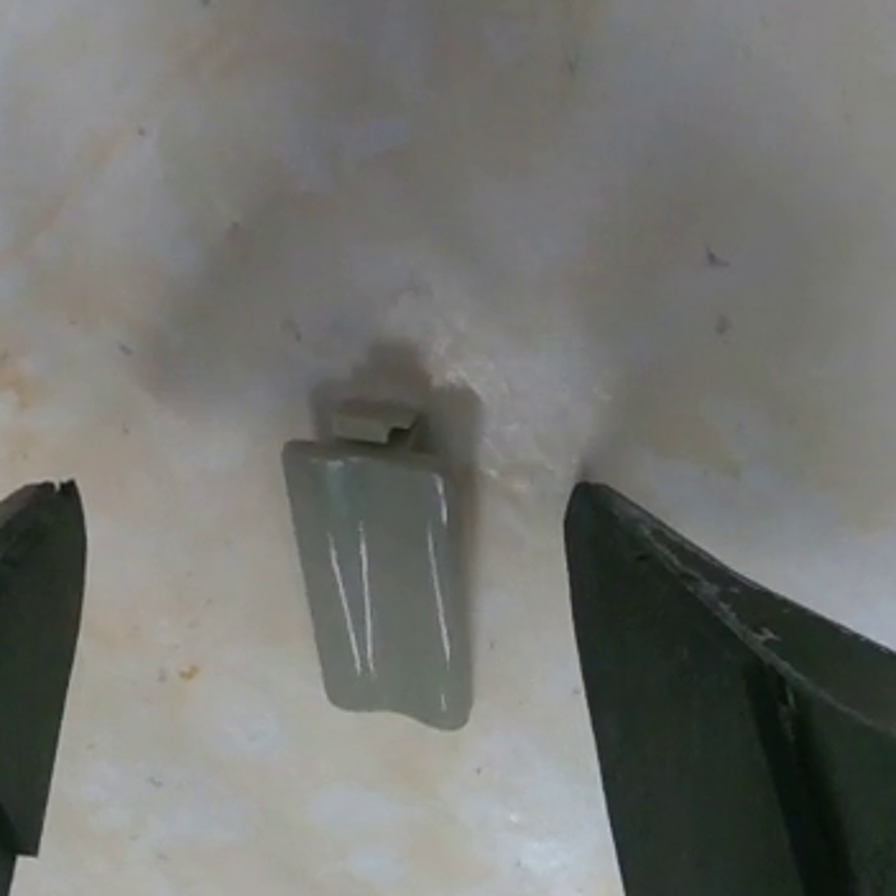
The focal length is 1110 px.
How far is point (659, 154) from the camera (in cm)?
12.6
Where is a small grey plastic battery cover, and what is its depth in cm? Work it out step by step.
Position in the image: (381, 590)
Edges: (305, 579), (462, 555)
Span in the image = sqrt((462 - 305)**2 + (579 - 555)**2) = 159 px
Actual span ~ 2.4 cm
Depth = focal length * actual span / span in the image = 1110 * 2.4 / 159 = 16.8 cm
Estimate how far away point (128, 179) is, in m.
0.15
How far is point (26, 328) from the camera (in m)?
0.16
